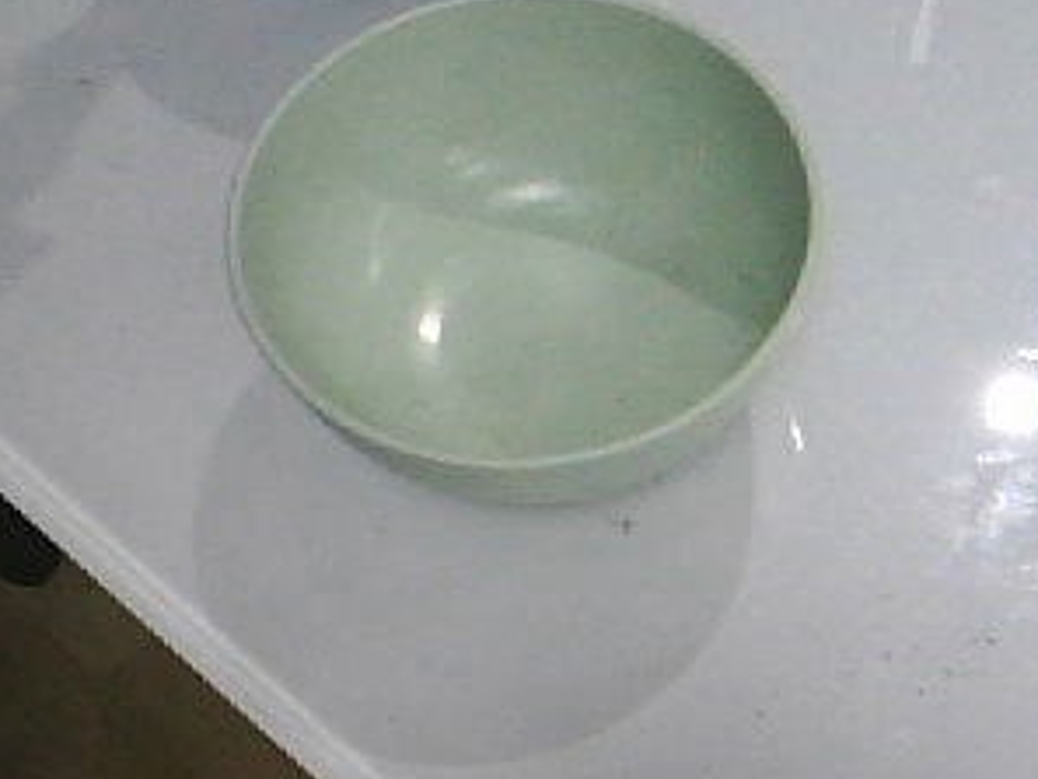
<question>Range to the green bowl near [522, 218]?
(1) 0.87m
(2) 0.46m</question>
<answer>2</answer>
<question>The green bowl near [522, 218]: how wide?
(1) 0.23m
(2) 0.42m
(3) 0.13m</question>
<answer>3</answer>
